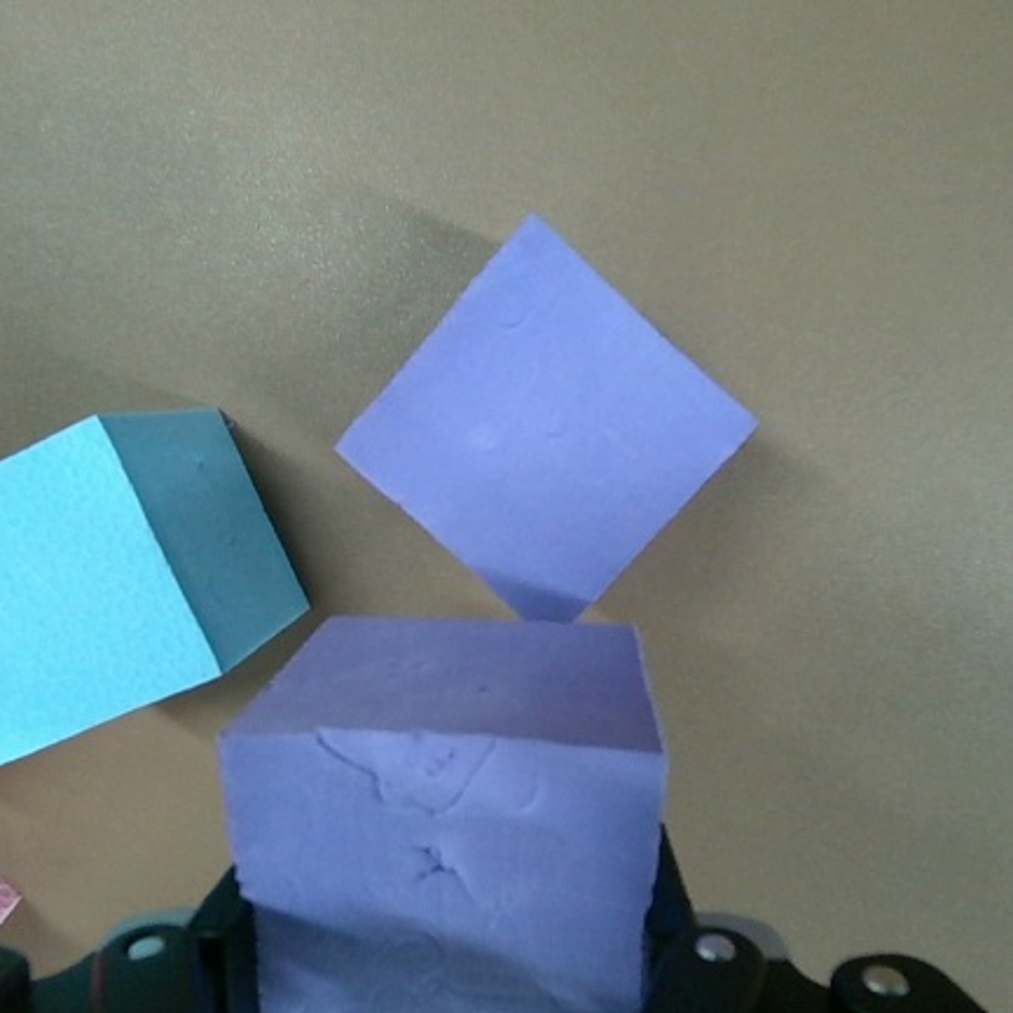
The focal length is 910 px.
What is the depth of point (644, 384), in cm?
17.4
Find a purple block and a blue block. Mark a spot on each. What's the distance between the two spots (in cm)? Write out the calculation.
Purple block: pixel (543, 436), depth ≈ 17.8 cm
Blue block: pixel (101, 572), depth ≈ 19.0 cm
Offset in the image plane ≈ 9.6 cm
Depth offset = 19.0 - 17.8 = 1.2 cm
Straight-line distance = sqrt(offset in the image plane^2 + depth offset^2) = sqrt(9.6^2 + 1.2^2) = 9.7 cm
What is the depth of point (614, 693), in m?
0.135
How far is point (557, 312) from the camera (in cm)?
17.4
